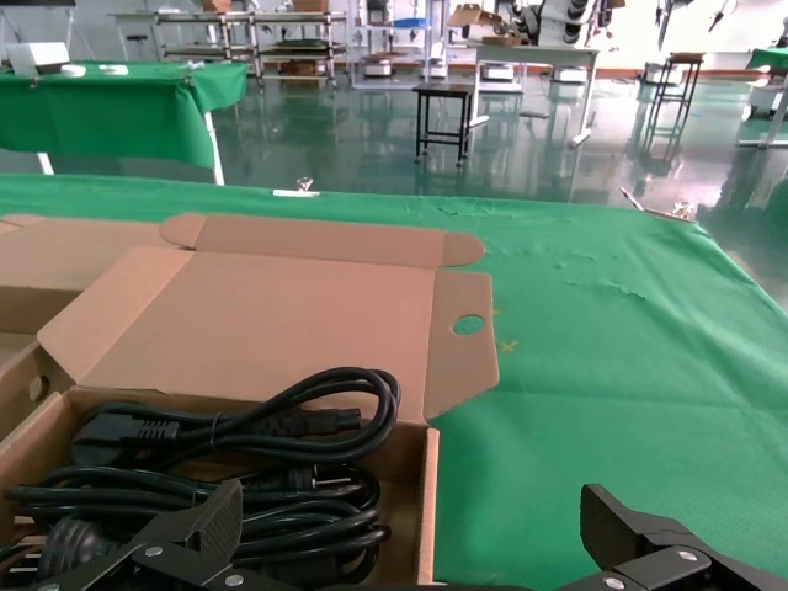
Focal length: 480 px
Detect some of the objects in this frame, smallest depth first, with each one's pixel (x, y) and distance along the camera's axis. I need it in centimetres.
- black power cable: [115, 434]; 27.4 cm
- brown cardboard box: [248, 309]; 37.8 cm
- brown cardboard box: [46, 264]; 47.0 cm
- white box: [26, 59]; 192.6 cm
- black stool: [425, 137]; 287.7 cm
- black stool: [695, 60]; 365.4 cm
- metal shelf rack: [324, 24]; 477.9 cm
- metal shelf rack: [361, 53]; 497.7 cm
- brown cardboard box: [289, 68]; 516.4 cm
- metal shelf rack: [222, 44]; 541.2 cm

